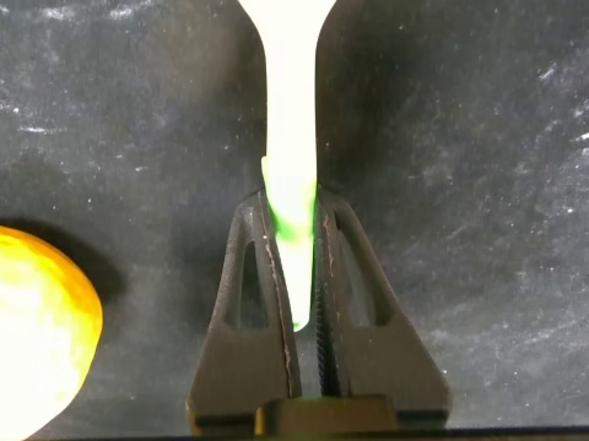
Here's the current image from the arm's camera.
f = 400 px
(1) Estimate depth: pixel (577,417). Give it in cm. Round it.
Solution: It's roughly 26 centimeters from the lens.
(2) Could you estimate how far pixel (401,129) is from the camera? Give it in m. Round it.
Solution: Its depth is about 0.12 meters.
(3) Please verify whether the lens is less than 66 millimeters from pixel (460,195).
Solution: No.
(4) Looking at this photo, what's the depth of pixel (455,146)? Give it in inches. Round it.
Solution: Roughly 5 inches.
